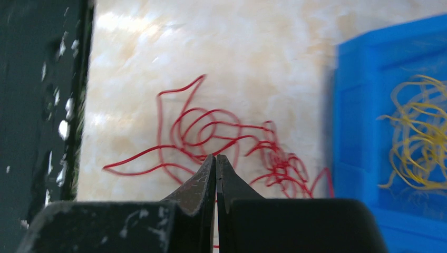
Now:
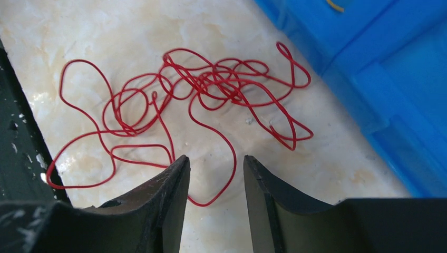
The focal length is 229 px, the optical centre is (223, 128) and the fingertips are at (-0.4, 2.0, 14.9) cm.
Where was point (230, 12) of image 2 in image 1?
[306, 112]
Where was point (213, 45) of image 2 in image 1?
[283, 128]
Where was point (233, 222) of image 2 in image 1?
out of view
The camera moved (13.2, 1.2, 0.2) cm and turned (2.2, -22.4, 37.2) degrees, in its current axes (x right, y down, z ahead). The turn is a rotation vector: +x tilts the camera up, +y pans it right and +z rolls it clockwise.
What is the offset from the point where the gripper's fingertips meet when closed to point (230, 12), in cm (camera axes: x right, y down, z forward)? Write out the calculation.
Match in image 1: (306, 112)
Lens distortion: small
Without the rotation = (306, 112) rotated by (-2.2, 22.4, -37.2) degrees = (389, 27)
Disparity in x = 389 - 230 = 159 px
Pixels from centre = 389 - 223 = 166 px
Depth = (focal length · move right - pixels from centre · move ahead) / disparity = (229 · 13.2 - 166 · 0.2) / 159 = (3022.8 - 33.2) / 159 = 2989.6 / 159 = 18.8 cm
Right of the camera = (x - centre x) · depth / focal length = (230 - 223) · 18.8 / 229 = 0.6 cm
Down from the camera = (y - centre y) · depth / focal length = (12 - 128) · 18.8 / 229 = -9.5 cm
From the fingertips = (right, down, depth) - fingertips = (0.6, -9.5, 18.8) - (-0.4, 2.0, 14.9) = (1.0, -11.5, 3.9) cm
Between the fingers? no
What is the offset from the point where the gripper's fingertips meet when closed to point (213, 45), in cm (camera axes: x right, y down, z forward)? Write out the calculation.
Match in image 1: (283, 128)
Lens distortion: small
Without the rotation = (283, 128) rotated by (-2.2, 22.4, -37.2) degrees = (375, 62)
Disparity in x = 375 - 213 = 162 px
Pixels from centre = 375 - 223 = 152 px
Depth = (focal length · move right - pixels from centre · move ahead) / disparity = (229 · 13.2 - 152 · 0.2) / 162 = (3022.8 - 30.4) / 162 = 2992.4 / 162 = 18.5 cm
Right of the camera = (x - centre x) · depth / focal length = (213 - 223) · 18.5 / 229 = -0.8 cm
Down from the camera = (y - centre y) · depth / focal length = (45 - 128) · 18.5 / 229 = -6.7 cm
From the fingertips = (right, down, depth) - fingertips = (-0.8, -6.7, 18.5) - (-0.4, 2.0, 14.9) = (-0.4, -8.7, 3.6) cm
Between the fingers? no
